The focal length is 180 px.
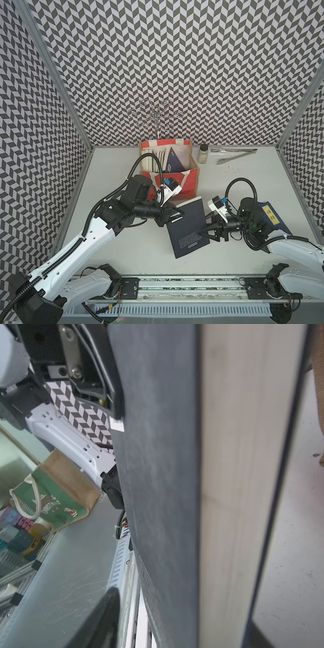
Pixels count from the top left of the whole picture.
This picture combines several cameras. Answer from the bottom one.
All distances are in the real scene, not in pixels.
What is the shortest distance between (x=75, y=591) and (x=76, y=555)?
12.3cm

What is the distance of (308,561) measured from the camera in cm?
23.0

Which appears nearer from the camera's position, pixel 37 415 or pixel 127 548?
pixel 37 415

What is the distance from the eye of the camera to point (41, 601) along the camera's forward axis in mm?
437

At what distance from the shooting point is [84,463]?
359 millimetres

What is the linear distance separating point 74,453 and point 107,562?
0.241 metres

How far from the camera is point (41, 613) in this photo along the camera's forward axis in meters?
0.404

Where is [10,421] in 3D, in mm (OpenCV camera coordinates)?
(-267, -106, 302)

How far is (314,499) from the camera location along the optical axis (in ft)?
0.927

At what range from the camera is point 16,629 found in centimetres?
40.9

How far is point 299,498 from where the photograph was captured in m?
0.295

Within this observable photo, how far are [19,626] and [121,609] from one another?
1.073ft

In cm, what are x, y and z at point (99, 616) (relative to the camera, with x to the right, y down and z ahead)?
(-2.5, 4.9, 6.9)

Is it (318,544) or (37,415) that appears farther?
(37,415)

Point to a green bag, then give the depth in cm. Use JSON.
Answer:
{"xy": [56, 492], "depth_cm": 62.1}

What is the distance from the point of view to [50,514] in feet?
2.209

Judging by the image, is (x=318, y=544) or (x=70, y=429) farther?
(x=70, y=429)

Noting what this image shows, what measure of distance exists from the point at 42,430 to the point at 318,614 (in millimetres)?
461
